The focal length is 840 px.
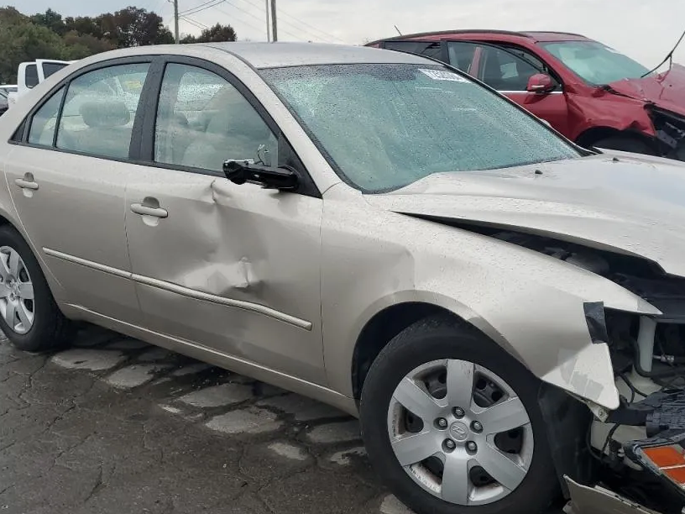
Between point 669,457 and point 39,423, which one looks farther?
point 39,423

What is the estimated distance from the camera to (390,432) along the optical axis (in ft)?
9.10

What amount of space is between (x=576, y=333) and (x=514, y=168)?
1.18 meters

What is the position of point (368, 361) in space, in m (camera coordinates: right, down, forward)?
(0.09, 0.37, 2.98)

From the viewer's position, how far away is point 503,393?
99.9 inches

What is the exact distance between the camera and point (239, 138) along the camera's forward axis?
134 inches

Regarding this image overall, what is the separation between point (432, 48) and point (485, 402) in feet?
21.7

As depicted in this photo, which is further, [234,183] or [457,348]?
[234,183]

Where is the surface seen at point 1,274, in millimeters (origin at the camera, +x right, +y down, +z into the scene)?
(-1836, 98, 4757)

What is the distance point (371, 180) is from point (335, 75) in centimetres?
75

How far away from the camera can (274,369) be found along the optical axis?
10.8 feet

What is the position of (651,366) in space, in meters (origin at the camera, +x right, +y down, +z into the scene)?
(0.91, 0.32, 2.42)

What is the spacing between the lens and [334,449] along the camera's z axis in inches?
133

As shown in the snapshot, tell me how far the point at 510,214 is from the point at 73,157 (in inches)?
95.4

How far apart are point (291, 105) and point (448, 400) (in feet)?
4.40

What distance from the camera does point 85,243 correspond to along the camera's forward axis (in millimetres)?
4036

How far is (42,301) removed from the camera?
14.8 ft

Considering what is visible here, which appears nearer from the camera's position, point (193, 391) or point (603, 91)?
point (193, 391)

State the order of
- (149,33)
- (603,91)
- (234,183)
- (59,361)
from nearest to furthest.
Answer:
1. (234,183)
2. (59,361)
3. (603,91)
4. (149,33)

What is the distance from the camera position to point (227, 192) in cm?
331

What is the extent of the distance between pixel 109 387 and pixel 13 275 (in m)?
0.95

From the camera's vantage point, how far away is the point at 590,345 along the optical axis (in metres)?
2.27

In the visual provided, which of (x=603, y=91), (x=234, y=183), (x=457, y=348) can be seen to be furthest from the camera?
(x=603, y=91)
